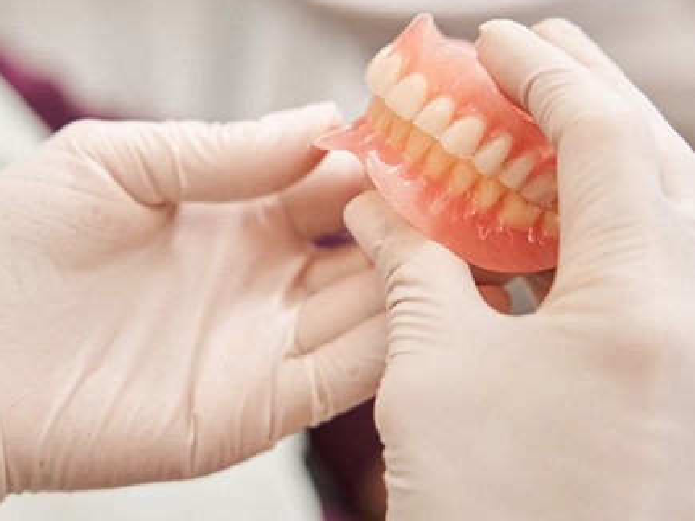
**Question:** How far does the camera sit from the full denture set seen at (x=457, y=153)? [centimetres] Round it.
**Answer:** Close to 37 centimetres.

